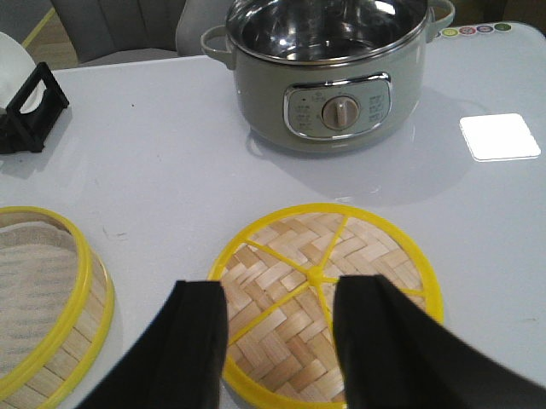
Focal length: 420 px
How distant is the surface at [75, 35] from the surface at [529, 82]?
50.9 inches

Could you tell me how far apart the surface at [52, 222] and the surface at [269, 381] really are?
11.0 inches

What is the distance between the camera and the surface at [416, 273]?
15.6 inches

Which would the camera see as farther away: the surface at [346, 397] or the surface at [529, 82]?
The surface at [529, 82]

